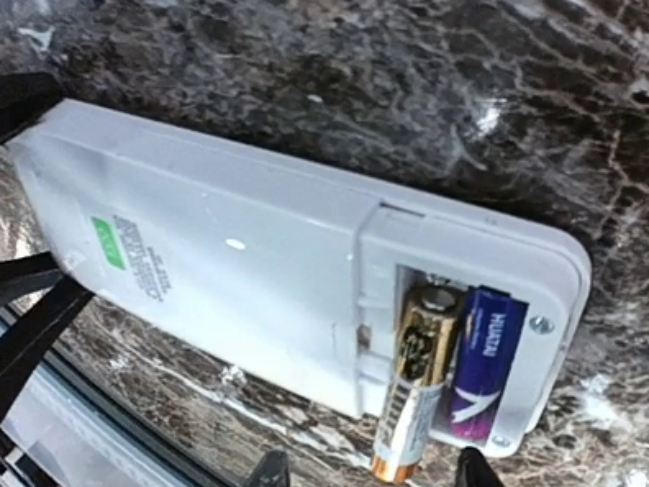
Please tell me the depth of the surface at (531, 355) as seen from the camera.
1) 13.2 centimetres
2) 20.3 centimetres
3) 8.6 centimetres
3
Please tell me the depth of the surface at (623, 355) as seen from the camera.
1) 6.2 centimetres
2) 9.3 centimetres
2
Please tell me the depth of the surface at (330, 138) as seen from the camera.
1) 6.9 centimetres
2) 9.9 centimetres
2
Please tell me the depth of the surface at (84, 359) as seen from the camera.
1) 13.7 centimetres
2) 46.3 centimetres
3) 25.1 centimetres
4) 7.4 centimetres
3
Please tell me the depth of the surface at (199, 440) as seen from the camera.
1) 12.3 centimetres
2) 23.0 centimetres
2
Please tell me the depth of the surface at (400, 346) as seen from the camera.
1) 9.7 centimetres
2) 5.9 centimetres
1
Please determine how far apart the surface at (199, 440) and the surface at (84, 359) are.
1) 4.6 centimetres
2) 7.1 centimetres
2
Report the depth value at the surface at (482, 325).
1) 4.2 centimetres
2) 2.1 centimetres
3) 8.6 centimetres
3
